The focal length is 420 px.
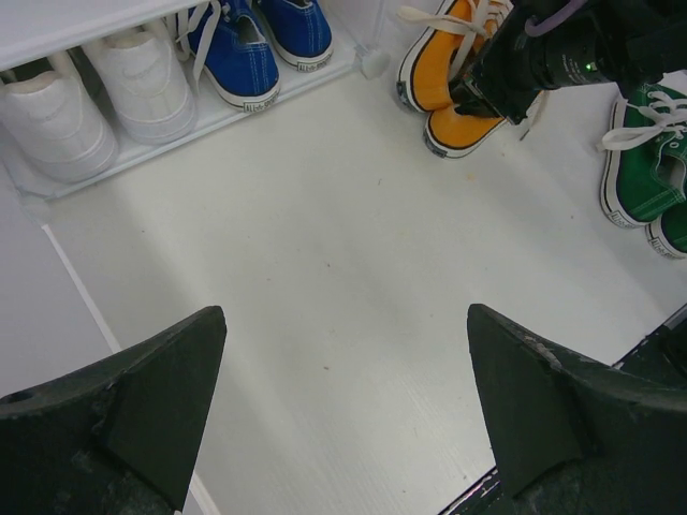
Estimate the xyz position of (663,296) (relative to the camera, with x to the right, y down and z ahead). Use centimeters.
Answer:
(37.4, 4.8, 49.3)

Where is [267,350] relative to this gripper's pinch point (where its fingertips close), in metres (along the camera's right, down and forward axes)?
(-0.076, 0.070, 0.250)

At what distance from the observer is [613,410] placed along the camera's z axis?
0.199 feet

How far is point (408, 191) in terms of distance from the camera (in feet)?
1.57

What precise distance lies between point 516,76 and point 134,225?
0.40m

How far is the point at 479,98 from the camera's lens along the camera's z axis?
1.398 ft

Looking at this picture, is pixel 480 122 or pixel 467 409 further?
pixel 480 122

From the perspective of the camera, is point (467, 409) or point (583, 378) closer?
point (583, 378)

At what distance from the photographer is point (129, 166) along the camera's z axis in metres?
0.43

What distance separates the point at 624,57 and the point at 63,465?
1.232ft

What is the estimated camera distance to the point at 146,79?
0.36 meters

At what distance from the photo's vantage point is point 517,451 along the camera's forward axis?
0.10m

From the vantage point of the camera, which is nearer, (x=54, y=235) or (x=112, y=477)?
(x=112, y=477)

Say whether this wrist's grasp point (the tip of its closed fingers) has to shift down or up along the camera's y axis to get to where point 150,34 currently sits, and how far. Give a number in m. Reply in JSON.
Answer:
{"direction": "up", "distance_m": 0.203}

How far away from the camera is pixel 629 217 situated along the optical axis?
491 millimetres

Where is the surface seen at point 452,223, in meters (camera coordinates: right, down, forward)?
(0.116, -0.038, 0.476)

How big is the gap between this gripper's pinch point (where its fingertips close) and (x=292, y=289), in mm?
279

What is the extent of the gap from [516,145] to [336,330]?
328 mm

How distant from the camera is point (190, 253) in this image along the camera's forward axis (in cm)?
41.6

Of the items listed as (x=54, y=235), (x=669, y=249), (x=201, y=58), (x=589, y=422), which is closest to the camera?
(x=589, y=422)

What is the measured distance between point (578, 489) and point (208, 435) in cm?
35.8

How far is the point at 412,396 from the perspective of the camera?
40.9cm

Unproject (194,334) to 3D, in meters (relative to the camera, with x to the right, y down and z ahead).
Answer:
(-0.046, 0.023, 0.125)

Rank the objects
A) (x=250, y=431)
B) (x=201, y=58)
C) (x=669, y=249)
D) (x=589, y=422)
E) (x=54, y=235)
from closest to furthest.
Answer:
1. (x=589, y=422)
2. (x=250, y=431)
3. (x=54, y=235)
4. (x=201, y=58)
5. (x=669, y=249)

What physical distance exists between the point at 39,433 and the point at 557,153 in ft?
1.92

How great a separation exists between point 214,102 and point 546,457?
465 mm

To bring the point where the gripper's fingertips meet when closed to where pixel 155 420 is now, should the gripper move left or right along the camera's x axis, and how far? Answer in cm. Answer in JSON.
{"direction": "left", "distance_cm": 4.4}
